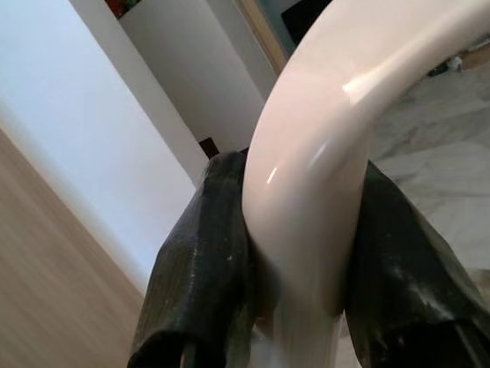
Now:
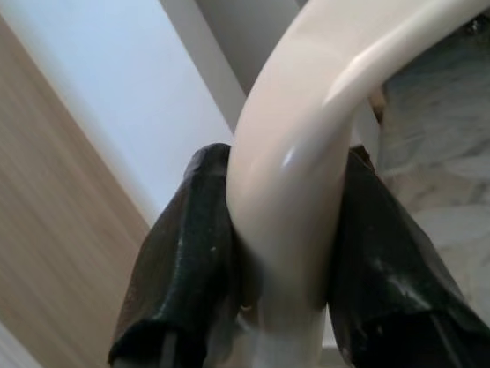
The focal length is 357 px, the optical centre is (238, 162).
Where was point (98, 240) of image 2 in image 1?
[53, 268]
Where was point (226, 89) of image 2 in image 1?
[163, 115]
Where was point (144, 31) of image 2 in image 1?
[85, 69]
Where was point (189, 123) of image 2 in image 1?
[133, 148]
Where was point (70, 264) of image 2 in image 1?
[27, 293]
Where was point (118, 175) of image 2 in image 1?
[69, 204]
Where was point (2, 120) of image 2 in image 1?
out of view
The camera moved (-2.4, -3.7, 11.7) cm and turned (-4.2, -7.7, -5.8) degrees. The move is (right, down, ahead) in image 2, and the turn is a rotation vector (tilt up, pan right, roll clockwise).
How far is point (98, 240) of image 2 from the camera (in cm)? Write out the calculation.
Same point in image 1: (53, 268)
Lens distortion: small
Without the rotation = (53, 268) rotated by (4.2, 7.7, 5.8) degrees = (105, 219)
Shift in y = 219 - 240 = -21 px
Pixels from centre = 219 - 162 = 57 px
Depth = (focal length × move down - pixels from centre × move ahead) / shift = (357 × (-3.7) - 57 × 11.7) / (-21) = (-1320.9 - 666.9) / (-21) = -1987.8 / (-21) = 94.7 cm
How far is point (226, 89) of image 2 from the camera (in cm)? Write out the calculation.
Same point in image 1: (163, 115)
Lens distortion: small
Without the rotation = (163, 115) rotated by (4.2, 7.7, 5.8) degrees = (218, 84)
Shift in x = 218 - 226 = -8 px, too small to triangulate
Depth by eye ≈ 86.6 cm
